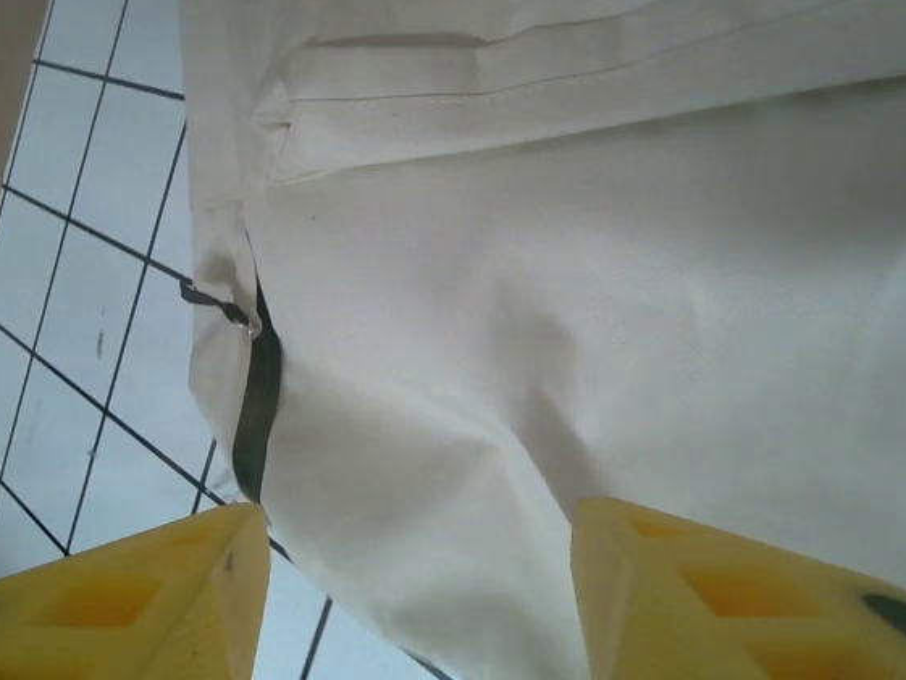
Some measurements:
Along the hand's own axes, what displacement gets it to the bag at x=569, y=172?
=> right 4.5 centimeters; up 2.3 centimeters; forward 11.3 centimeters
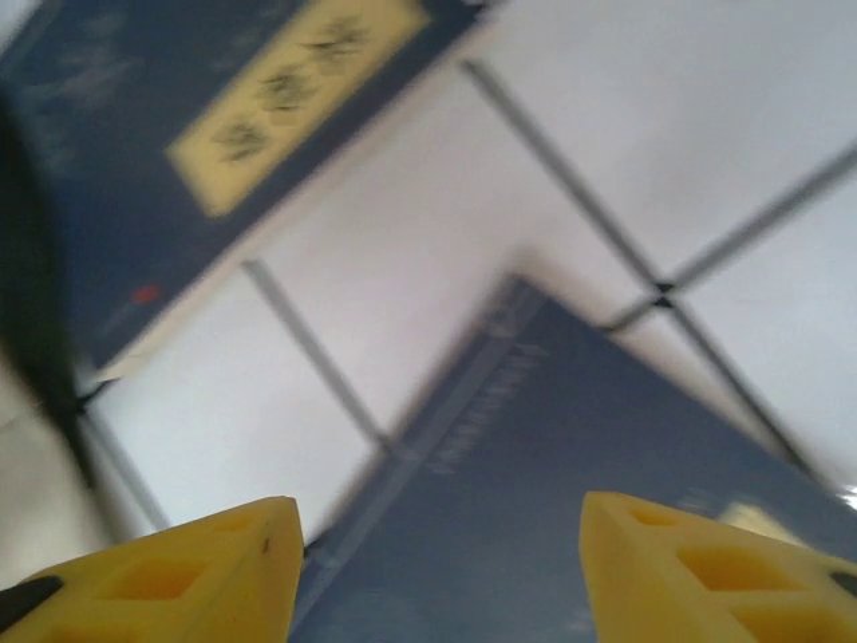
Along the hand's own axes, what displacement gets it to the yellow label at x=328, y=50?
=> left 3.3 centimeters; up 7.6 centimeters; forward 11.7 centimeters
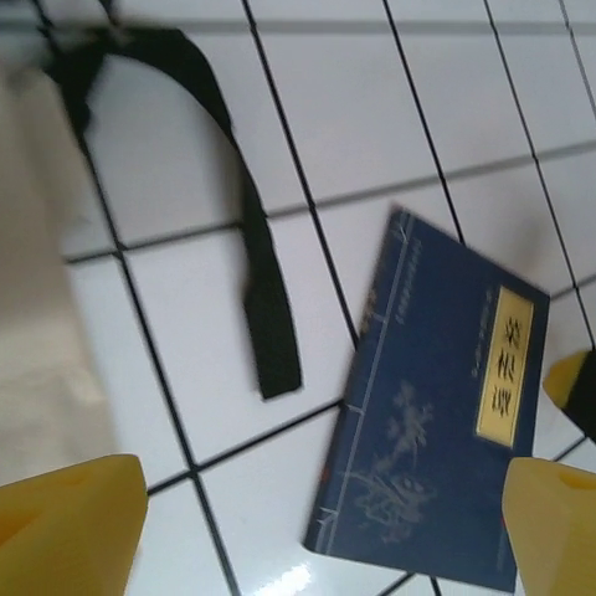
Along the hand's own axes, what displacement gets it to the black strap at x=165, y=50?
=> left 7.5 centimeters; up 7.6 centimeters; forward 18.9 centimeters
